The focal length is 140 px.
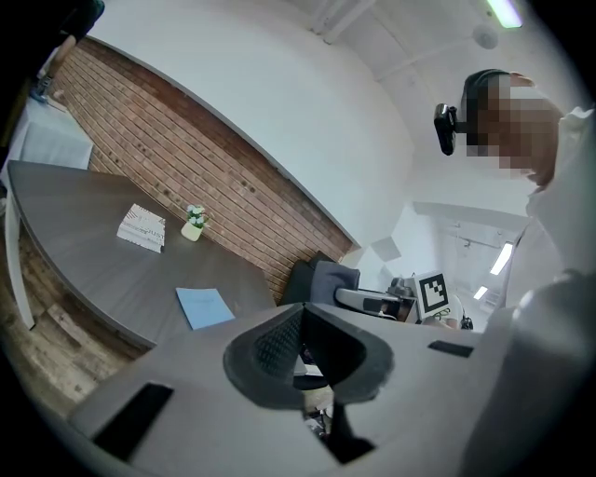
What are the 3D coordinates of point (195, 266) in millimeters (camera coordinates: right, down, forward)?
(-434, 127, 492)

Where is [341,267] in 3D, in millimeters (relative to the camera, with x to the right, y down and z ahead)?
(71, 55, 237)

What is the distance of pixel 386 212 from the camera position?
130.8 cm

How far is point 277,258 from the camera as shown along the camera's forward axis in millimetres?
1116

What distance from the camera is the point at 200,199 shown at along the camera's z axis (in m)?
0.791

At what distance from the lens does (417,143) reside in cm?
140.7

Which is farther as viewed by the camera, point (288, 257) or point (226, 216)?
point (288, 257)

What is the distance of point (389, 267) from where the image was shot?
1.493m

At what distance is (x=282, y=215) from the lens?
1.060m

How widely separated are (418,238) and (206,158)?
92.21 inches

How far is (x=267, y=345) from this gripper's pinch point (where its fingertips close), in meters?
0.053

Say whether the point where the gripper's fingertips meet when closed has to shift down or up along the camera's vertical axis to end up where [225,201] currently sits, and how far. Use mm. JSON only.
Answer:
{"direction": "up", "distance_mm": 286}

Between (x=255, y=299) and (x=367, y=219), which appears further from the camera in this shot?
(x=367, y=219)

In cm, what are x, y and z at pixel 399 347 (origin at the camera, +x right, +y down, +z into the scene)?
(4.3, 4.8, 4.4)

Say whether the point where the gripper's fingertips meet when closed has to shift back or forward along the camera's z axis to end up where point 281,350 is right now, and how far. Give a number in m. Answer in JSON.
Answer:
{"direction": "back", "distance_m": 0.036}

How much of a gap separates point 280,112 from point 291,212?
0.720 metres

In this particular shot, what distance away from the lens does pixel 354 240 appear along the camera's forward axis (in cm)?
127.8

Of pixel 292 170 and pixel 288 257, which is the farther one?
pixel 288 257

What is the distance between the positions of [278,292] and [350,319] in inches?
47.94

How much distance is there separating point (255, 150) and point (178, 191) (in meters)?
0.585

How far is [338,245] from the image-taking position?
1.359m

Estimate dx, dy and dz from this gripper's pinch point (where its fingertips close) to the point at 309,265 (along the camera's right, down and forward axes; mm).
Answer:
(65, 190, 1015)

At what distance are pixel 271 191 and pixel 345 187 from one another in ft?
1.892

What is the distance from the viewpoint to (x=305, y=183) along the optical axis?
93.2 cm

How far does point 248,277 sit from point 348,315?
79.6 centimetres

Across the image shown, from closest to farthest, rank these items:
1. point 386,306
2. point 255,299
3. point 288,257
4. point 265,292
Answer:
point 386,306 → point 255,299 → point 265,292 → point 288,257

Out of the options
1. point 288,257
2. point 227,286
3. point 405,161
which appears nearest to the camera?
point 227,286
